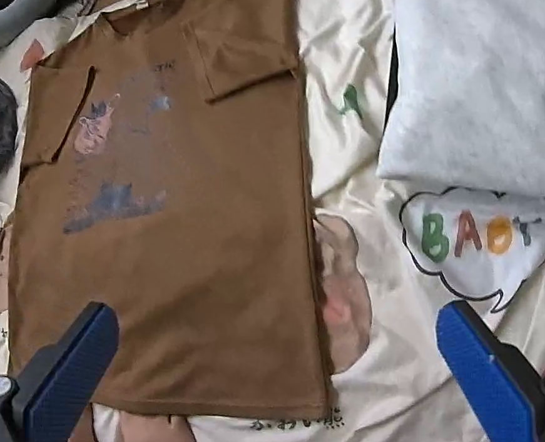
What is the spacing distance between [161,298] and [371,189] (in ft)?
0.903

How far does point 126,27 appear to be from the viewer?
0.607 m

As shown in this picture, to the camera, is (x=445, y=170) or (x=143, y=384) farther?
(x=143, y=384)

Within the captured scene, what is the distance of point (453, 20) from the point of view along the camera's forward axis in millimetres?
294

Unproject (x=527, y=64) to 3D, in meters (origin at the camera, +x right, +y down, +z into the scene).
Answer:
(0.225, -0.133, 0.263)

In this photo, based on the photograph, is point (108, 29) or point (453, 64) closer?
point (453, 64)

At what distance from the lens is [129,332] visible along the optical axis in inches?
17.86

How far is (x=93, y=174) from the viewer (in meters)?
0.534

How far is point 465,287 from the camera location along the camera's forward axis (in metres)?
0.326

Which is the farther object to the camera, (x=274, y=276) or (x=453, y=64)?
(x=274, y=276)

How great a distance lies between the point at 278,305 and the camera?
0.398 m

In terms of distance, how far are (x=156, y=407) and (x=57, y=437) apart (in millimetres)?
406

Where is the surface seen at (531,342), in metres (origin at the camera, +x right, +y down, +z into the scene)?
(0.243, 0.120, 0.292)

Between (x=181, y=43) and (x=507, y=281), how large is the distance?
0.543 meters

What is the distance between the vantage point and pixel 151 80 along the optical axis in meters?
0.541

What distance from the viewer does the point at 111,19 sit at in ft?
2.037

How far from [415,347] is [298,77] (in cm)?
34.0

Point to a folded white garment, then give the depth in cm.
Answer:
[520, 49], 26.6 cm
